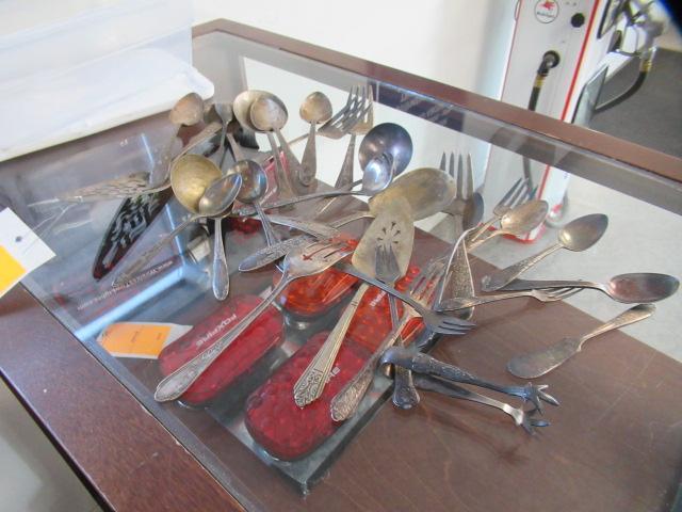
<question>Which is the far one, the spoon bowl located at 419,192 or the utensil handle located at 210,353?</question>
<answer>spoon bowl</answer>
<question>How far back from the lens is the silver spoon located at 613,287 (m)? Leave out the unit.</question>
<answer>0.51</answer>
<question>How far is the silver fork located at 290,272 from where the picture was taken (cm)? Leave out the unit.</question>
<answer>50</answer>
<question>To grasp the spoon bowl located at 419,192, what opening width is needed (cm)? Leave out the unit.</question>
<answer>5</answer>
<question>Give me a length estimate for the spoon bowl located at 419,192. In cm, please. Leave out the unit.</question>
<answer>8</answer>
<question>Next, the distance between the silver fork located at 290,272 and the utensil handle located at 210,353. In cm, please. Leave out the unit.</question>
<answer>9</answer>
